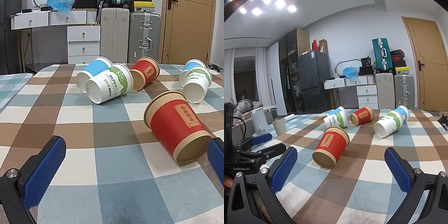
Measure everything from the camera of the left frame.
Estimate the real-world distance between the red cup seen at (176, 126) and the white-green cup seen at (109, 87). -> I'd say 175 millimeters.
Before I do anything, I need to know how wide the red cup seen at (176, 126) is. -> 59 millimeters
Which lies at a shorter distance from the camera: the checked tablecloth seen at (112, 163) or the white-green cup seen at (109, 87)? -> The checked tablecloth, by the look of it.
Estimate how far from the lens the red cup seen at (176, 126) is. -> 198 millimeters.
